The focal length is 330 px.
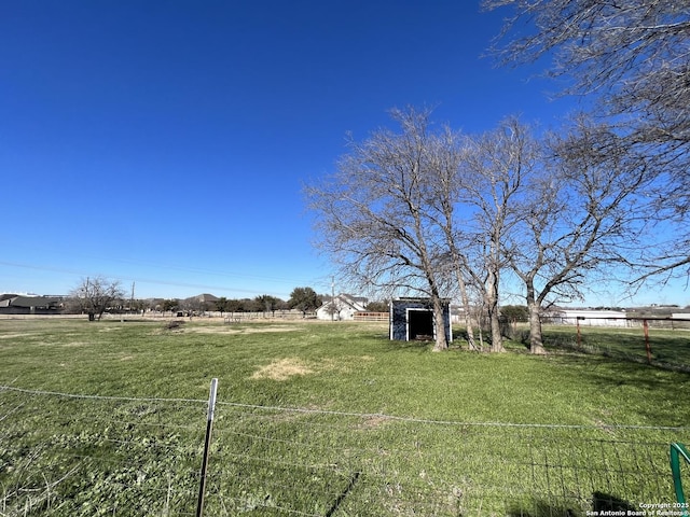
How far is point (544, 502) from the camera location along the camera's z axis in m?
2.91

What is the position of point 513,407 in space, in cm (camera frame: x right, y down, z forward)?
(304, 269, 588)

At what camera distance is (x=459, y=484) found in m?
3.24

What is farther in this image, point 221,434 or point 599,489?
point 221,434

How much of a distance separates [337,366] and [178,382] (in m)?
4.52

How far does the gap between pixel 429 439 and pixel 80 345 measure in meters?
19.0

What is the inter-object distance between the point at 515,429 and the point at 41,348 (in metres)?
19.3

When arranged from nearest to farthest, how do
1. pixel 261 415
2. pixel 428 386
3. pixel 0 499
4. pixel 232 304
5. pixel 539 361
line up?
1. pixel 0 499
2. pixel 261 415
3. pixel 428 386
4. pixel 539 361
5. pixel 232 304

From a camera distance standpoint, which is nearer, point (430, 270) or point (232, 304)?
point (430, 270)

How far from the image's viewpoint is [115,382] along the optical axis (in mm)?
7914

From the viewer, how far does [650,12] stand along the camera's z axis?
3088 mm

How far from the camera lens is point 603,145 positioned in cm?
430

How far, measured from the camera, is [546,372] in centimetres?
939

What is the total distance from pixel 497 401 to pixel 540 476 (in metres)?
3.10

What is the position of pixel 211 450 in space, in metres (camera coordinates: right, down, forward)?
(-1.65, 2.38, 4.04)

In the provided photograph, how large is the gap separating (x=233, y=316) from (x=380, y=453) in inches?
2431

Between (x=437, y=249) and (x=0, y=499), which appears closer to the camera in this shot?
(x=0, y=499)

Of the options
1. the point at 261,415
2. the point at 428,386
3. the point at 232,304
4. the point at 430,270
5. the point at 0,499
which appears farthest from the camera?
the point at 232,304

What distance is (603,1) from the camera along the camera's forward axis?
10.4 feet

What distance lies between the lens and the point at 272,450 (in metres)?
4.09

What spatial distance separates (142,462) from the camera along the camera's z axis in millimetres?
3758

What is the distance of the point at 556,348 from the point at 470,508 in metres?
15.2

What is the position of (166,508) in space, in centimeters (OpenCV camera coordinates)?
(-156, 220, 286)
